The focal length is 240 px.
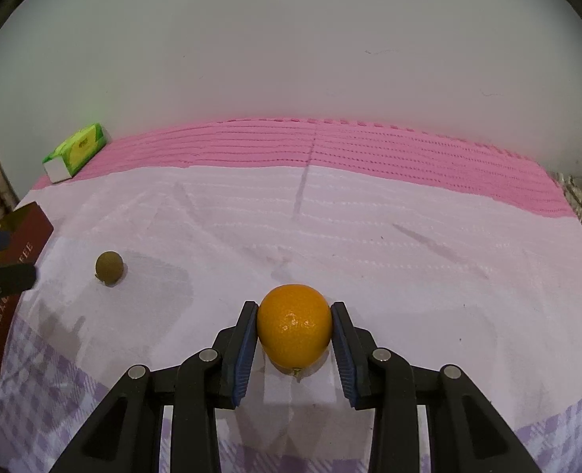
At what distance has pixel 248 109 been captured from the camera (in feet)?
1.158

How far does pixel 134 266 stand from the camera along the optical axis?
0.168 m

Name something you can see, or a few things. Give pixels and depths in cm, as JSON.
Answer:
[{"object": "white cloth", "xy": [374, 255], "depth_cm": 16.9}]

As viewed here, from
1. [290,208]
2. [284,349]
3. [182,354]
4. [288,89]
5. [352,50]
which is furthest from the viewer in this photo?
[288,89]

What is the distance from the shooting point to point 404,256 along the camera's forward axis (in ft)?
0.547

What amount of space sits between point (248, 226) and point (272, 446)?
0.155 m

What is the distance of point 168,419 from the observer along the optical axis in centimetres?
8.8

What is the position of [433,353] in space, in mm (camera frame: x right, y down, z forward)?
(86, 69, 115)

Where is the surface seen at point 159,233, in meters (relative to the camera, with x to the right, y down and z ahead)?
(-0.116, -0.004, 0.193)

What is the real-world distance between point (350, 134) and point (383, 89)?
9.6cm

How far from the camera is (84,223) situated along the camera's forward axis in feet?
0.698

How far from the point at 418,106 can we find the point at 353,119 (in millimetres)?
110

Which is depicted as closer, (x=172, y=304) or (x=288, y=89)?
(x=172, y=304)

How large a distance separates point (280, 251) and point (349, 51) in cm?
30.5

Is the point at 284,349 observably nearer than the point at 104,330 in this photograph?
Yes

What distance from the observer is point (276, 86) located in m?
0.322

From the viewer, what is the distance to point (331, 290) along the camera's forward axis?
0.149 metres

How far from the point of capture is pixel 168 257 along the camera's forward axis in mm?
174
